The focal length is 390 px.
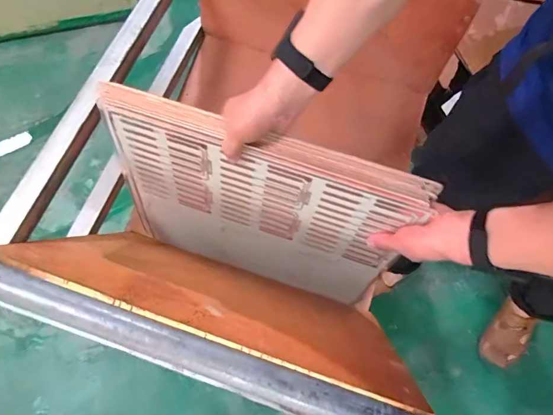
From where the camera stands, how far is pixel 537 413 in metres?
1.163

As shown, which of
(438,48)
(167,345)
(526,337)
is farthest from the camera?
(526,337)

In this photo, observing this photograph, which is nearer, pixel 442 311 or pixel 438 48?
pixel 438 48

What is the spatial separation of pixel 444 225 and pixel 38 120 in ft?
4.692

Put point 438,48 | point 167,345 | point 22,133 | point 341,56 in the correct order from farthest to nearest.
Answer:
1. point 22,133
2. point 438,48
3. point 341,56
4. point 167,345

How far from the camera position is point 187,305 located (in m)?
0.543

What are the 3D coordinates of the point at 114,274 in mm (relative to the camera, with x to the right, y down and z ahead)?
(-242, 100, 568)

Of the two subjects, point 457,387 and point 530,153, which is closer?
point 530,153

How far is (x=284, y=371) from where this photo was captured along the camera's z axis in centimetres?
28.3

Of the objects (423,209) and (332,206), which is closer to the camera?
(423,209)

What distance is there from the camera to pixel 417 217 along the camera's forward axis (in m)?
0.544

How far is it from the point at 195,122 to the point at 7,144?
46.77 inches

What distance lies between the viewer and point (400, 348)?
114.3 centimetres

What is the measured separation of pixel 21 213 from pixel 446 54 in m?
0.920

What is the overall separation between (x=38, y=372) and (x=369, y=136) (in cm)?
107.6

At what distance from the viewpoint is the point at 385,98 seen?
3.165 ft

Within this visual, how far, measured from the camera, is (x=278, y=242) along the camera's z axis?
0.730 m

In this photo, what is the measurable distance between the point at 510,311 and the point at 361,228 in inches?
28.07

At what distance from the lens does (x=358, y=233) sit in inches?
24.62

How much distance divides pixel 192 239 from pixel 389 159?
1.826 feet

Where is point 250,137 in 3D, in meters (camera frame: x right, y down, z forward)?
(-0.034, -0.093, 0.512)

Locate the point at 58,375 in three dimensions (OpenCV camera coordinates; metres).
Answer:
(-0.582, 0.448, 1.005)

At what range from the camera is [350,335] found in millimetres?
614
